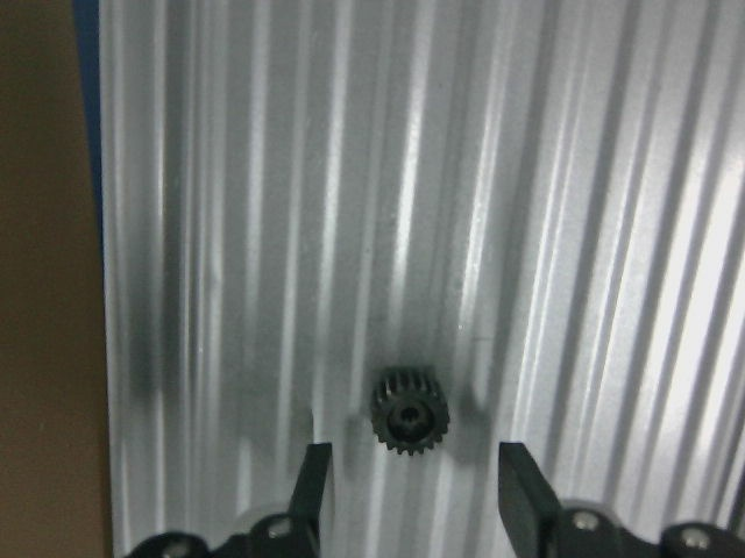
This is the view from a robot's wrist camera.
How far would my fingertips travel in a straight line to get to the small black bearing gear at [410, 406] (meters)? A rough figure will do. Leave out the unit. 0.03
